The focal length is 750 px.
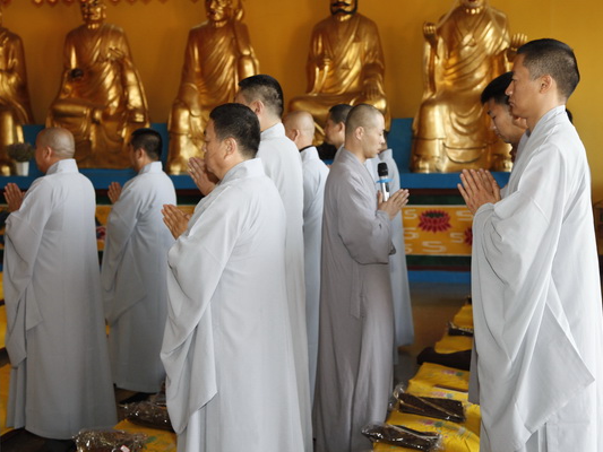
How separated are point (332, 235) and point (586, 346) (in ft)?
4.47

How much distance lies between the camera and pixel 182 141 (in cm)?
864

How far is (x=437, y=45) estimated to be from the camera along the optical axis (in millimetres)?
8066

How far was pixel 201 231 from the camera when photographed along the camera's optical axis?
2.46m

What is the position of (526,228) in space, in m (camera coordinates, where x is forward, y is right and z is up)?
(2.24, 0.67, -0.01)

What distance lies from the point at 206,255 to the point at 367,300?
1.12 m

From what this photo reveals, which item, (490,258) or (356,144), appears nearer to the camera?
(490,258)

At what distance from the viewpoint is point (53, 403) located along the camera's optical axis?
144 inches

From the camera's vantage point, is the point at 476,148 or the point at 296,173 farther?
the point at 476,148

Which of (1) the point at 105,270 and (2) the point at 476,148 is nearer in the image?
(1) the point at 105,270

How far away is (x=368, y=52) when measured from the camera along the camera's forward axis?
8.46 m

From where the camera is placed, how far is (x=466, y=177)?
254 centimetres

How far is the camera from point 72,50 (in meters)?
9.49

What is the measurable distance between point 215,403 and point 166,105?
8.03 meters

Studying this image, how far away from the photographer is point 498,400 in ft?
7.70

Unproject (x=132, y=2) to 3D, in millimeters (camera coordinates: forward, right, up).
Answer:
(10081, -2277, 3018)

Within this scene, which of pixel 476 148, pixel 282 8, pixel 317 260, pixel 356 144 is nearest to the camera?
pixel 356 144

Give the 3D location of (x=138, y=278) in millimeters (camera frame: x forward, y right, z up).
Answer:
(4554, -994, -321)

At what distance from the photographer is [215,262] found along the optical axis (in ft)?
8.00

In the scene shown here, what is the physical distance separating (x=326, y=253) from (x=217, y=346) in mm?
1043

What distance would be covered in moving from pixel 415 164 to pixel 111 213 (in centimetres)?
398

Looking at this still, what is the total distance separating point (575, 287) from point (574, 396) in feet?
1.07

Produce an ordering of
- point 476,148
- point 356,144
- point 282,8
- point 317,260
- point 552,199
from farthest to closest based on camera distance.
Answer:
point 282,8, point 476,148, point 317,260, point 356,144, point 552,199
